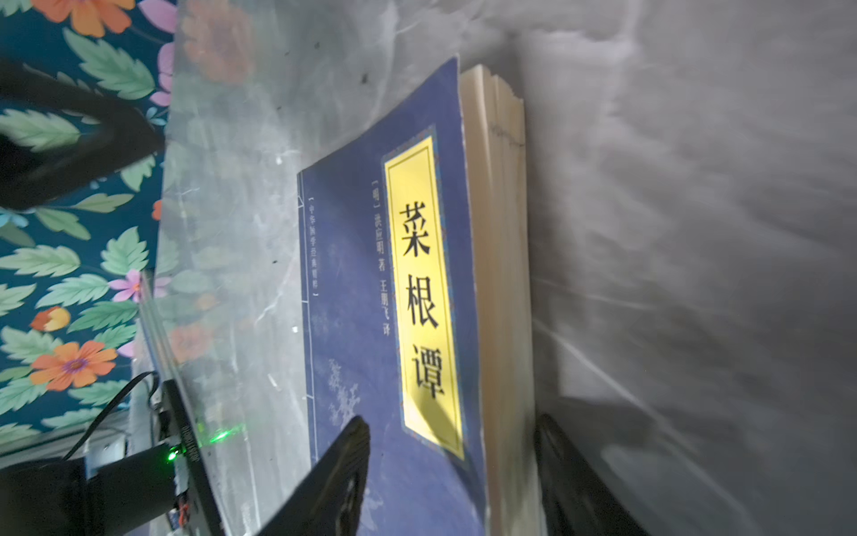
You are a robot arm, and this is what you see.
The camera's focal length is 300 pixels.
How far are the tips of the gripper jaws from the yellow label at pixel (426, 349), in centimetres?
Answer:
Looks like 2.4 cm.
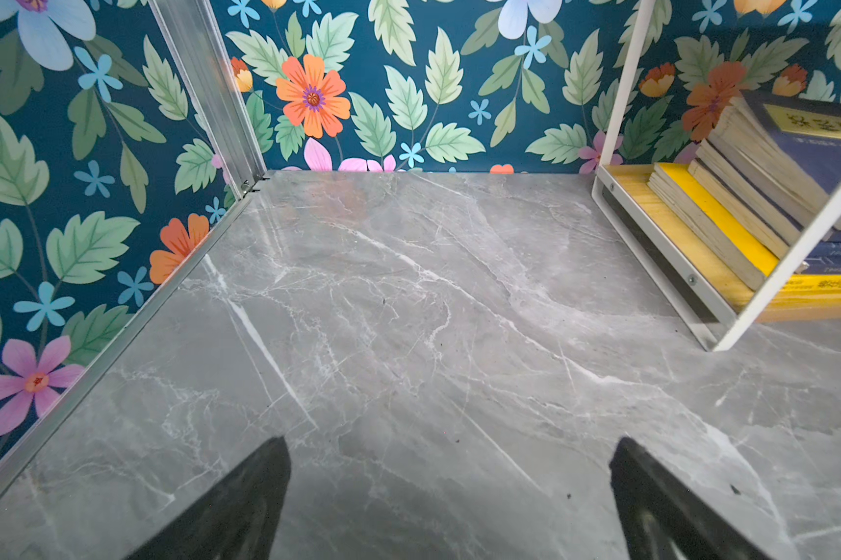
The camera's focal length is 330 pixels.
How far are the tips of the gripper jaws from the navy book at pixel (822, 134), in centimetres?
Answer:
Looks like 33.9 cm.
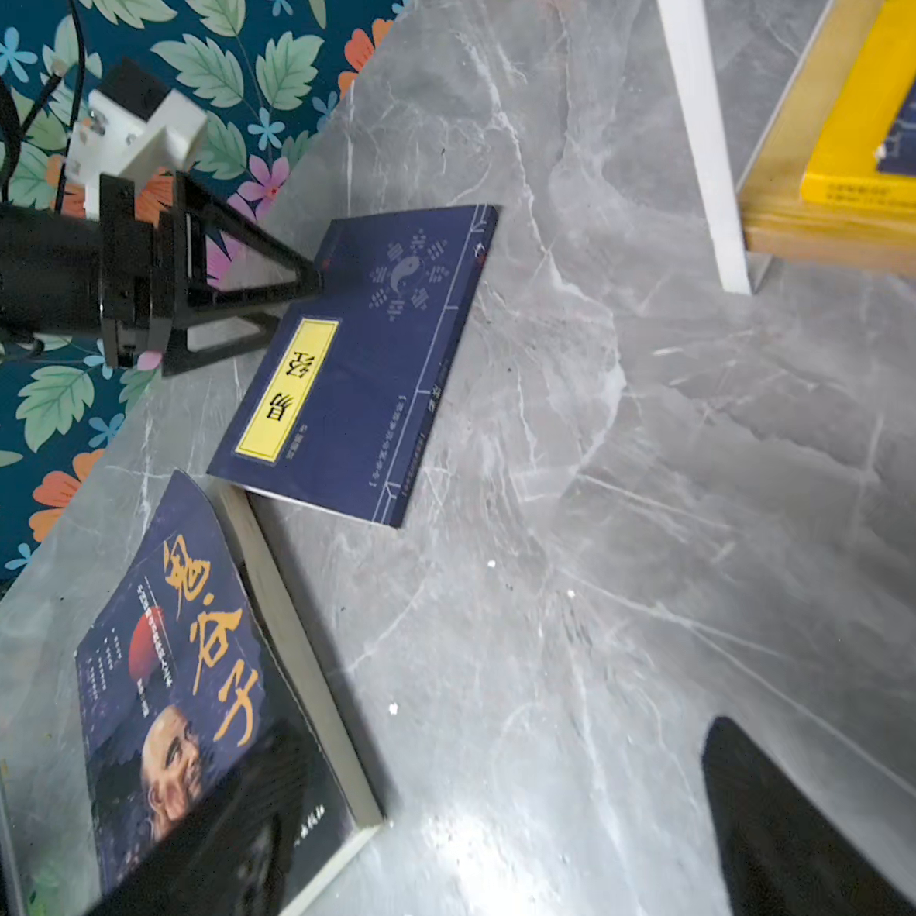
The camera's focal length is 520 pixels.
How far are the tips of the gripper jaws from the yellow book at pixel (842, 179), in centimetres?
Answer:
Looks like 19.1 cm.
